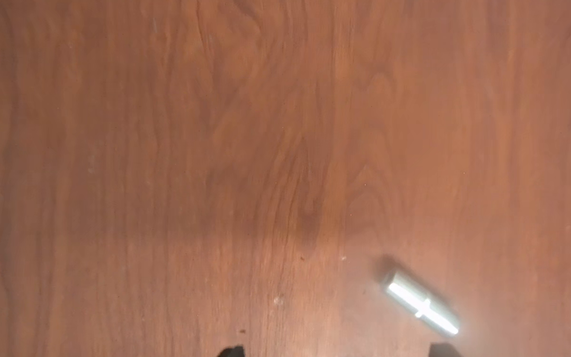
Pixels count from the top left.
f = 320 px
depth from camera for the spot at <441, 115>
Roughly 7.5 inches.
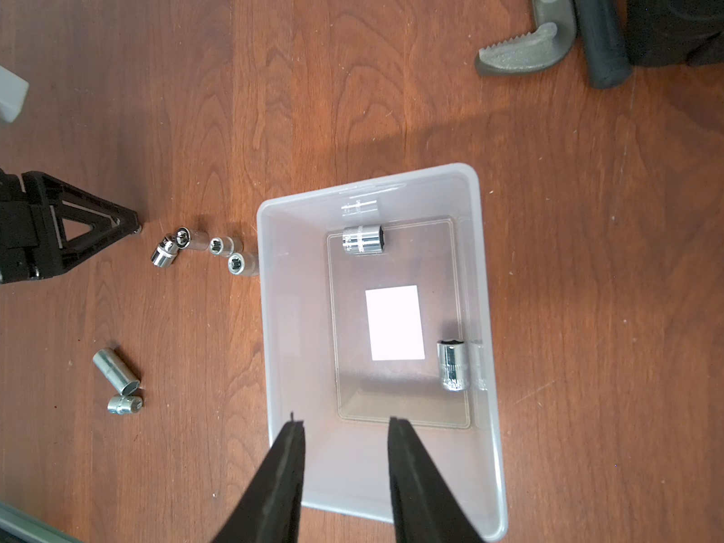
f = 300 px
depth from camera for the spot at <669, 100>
Roughly 6.7 inches.
